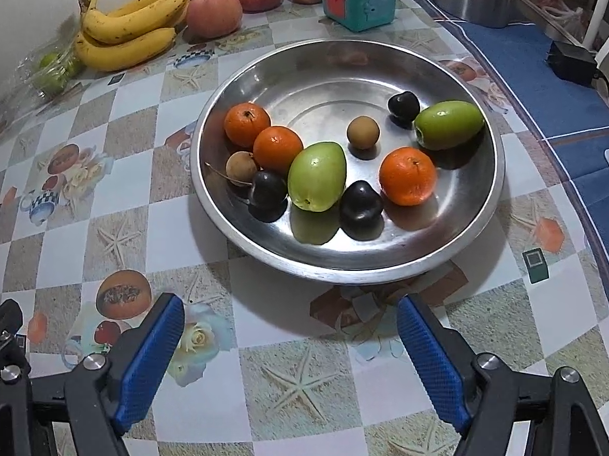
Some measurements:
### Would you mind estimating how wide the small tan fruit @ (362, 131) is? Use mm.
24

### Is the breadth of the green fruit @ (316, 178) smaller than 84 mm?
Yes

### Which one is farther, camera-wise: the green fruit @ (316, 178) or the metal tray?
metal tray

